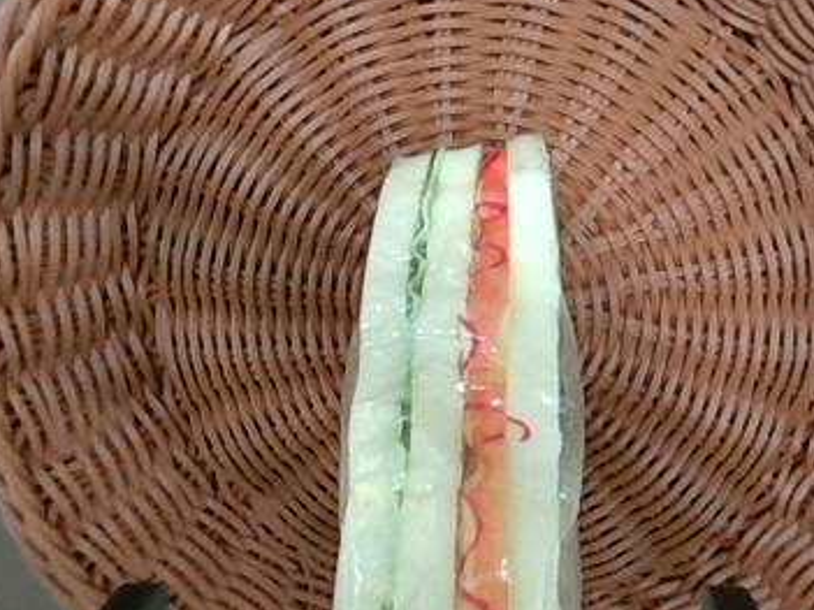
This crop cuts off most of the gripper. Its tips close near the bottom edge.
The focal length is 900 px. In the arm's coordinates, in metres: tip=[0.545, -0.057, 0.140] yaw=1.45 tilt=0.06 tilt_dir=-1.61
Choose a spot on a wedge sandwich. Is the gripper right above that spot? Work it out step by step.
Wedge sandwich: at (460, 441)
Where the gripper would land: (458, 536)
Error right in the image ≈ -0.001 m
Error up in the image ≈ 0.017 m
Image right, in the arm's axes = (cos(yaw), sin(yaw)) = (cos(1.45), sin(1.45)) = (0.121, 0.993)
Image up, in the arm's axes = (-sin(yaw), cos(yaw)) = (-0.993, 0.121)
Move = error right × image right + error up × image up = -0.001 × (0.121, 0.993) + 0.017 × (-0.993, 0.121) = (-0.017, 0.001) m
Target = tip + move = (0.545, -0.057) + (-0.017, 0.001) = (0.528, -0.056) m
Length of the move = √((-0.017)² + 0.001²) = 0.017 m
Lined up (within 0.02 m)? 0.017 < 0.02, so yes
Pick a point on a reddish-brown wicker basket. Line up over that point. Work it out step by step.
Reddish-brown wicker basket: at (805, 207)
Where the gripper would land: (458, 536)
Error right in the image ≈ 0.095 m
Error up in the image ≈ 0.064 m
Image right, in the arm's axes = (cos(yaw), sin(yaw)) = (cos(1.45), sin(1.45)) = (0.121, 0.993)
Image up, in the arm's axes = (-sin(yaw), cos(yaw)) = (-0.993, 0.121)
Move = error right × image right + error up × image up = 0.095 × (0.121, 0.993) + 0.064 × (-0.993, 0.121) = (-0.052, 0.102) m
Target = tip + move = (0.545, -0.057) + (-0.052, 0.102) = (0.493, 0.045) m
Length of the move = √((-0.052)² + 0.102²) = 0.114 m
Already lined up (within 0.02 m)? 0.114 ≥ 0.02, so no
